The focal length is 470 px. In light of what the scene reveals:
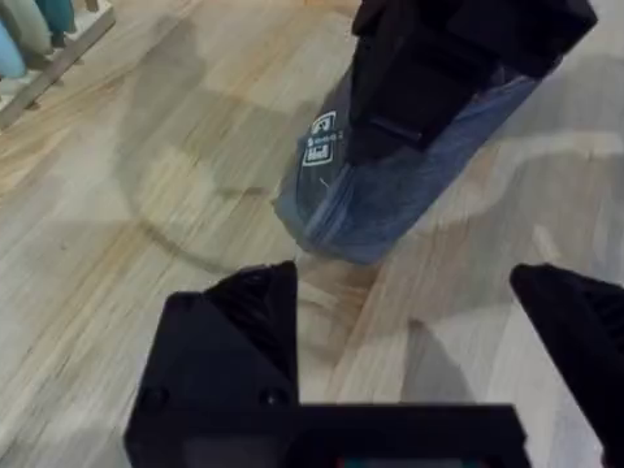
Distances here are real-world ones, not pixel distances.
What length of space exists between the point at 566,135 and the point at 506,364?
0.707ft

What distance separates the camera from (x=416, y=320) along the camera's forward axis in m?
0.308

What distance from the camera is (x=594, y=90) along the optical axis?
44.3 cm

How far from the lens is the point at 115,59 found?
13.69 inches

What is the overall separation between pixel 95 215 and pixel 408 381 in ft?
0.720

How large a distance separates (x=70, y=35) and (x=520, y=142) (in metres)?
0.352

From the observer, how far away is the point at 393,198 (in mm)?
264

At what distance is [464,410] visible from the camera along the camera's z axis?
9.4 centimetres

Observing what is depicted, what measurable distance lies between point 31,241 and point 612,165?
1.451 ft

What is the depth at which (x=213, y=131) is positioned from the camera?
0.338 meters

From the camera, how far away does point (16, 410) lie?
0.787ft

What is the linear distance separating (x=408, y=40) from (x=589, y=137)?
32.0 cm

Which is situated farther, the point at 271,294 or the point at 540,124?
the point at 540,124

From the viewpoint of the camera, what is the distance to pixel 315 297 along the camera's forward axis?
30.0 cm

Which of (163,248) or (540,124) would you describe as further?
(540,124)

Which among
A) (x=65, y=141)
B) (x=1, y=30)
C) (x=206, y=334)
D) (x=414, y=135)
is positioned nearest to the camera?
(x=206, y=334)

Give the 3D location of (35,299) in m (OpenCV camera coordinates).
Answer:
(-0.157, 0.037, 0.265)

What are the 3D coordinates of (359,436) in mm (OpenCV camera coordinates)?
(9, 39, 91)

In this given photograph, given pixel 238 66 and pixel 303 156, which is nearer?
pixel 303 156

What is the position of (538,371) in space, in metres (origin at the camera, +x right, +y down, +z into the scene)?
(0.147, 0.089, 0.310)

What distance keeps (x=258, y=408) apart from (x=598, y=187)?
386 mm

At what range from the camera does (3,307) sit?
0.259 meters

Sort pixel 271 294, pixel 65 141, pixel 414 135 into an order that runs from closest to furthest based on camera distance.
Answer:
pixel 271 294
pixel 414 135
pixel 65 141
